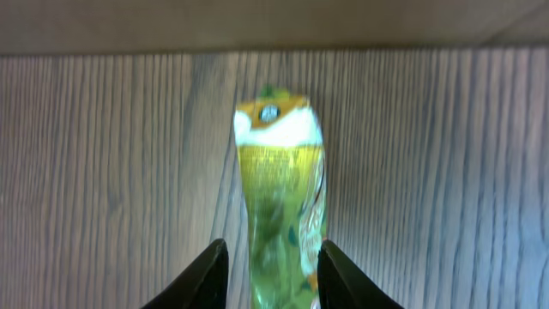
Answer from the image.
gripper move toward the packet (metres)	right by 0.00, up by 0.03, forward by 0.05
